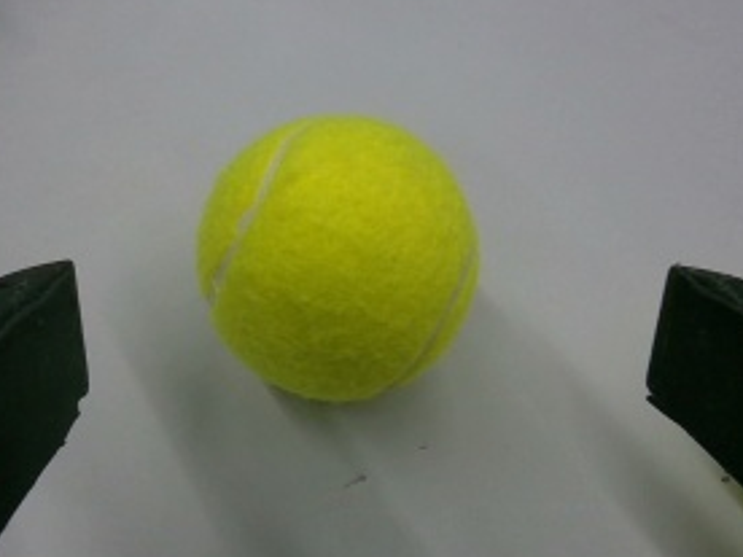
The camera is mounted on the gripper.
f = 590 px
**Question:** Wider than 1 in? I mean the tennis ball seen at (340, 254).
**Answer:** Yep

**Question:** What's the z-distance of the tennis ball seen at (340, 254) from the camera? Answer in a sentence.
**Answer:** The range from the camera to the tennis ball seen at (340, 254) is 4.3 in.

